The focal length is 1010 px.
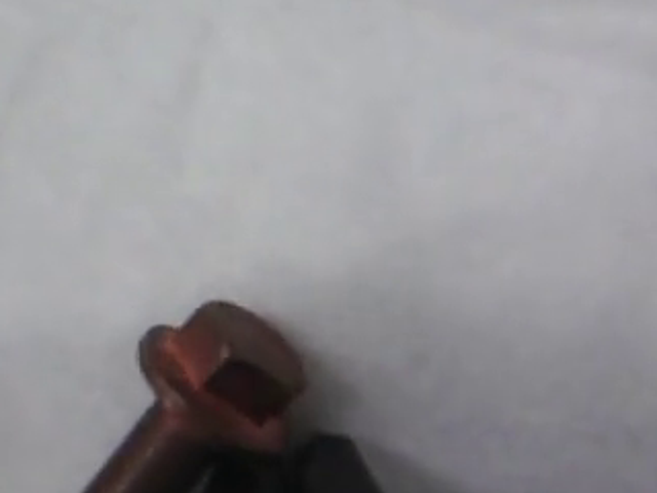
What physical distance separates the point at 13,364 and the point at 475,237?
5.9cm

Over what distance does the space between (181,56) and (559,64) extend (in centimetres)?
4.4

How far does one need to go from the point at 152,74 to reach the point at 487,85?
40mm

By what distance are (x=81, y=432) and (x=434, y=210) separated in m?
0.051

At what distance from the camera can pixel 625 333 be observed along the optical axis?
0.390ft

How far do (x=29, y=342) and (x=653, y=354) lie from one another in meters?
0.074

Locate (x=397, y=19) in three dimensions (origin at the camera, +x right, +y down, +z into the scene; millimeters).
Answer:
(8, -27, 117)

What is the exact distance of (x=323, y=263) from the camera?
4.73 inches

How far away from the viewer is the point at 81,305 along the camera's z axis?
0.123 metres

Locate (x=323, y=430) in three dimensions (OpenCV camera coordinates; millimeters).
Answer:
(-1, 20, 114)

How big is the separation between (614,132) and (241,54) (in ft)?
0.145

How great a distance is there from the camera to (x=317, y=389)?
12.2cm

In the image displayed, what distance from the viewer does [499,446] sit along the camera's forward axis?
0.397 ft

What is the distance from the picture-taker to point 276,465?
0.101 meters

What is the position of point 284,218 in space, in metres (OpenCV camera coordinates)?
(-0.005, -0.003, 0.120)

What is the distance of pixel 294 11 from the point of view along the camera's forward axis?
0.118 metres

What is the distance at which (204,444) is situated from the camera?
108mm

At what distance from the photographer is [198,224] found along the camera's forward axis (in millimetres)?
121
